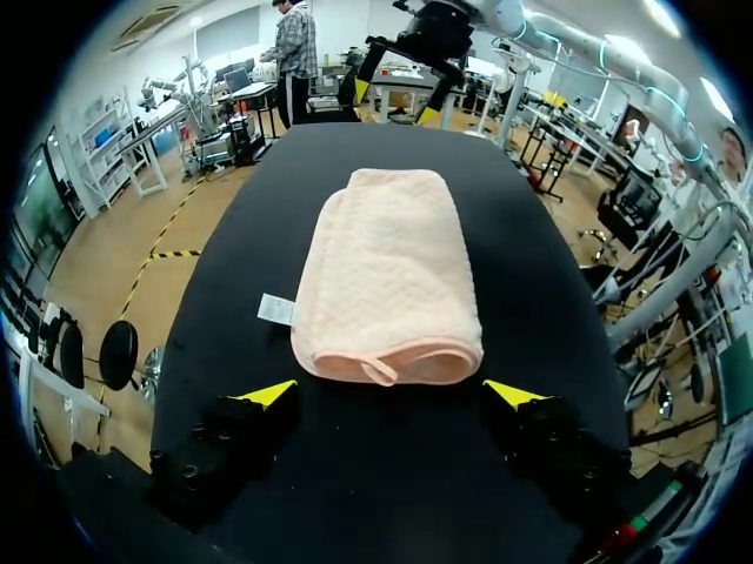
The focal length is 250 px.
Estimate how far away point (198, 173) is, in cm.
172.8
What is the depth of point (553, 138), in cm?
231.8
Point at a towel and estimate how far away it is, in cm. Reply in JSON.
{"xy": [385, 316], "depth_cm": 24.0}
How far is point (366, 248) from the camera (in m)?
0.296
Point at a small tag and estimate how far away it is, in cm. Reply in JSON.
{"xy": [275, 310], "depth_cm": 26.7}
